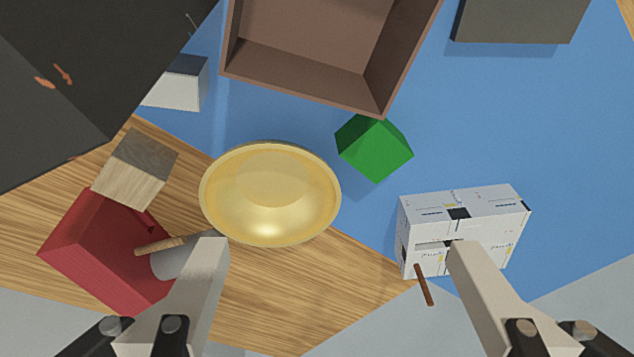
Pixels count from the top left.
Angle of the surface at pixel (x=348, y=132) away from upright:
0 deg
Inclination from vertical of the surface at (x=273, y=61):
0 deg
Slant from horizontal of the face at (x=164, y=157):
90 deg
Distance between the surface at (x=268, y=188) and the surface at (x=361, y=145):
8.7 cm
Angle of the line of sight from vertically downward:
39 deg
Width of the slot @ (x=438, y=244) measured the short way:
1.0 cm
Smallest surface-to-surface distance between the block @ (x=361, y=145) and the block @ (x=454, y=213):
4.8 cm
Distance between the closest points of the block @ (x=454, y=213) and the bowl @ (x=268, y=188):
5.8 cm
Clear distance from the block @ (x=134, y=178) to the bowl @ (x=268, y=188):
2.0 cm
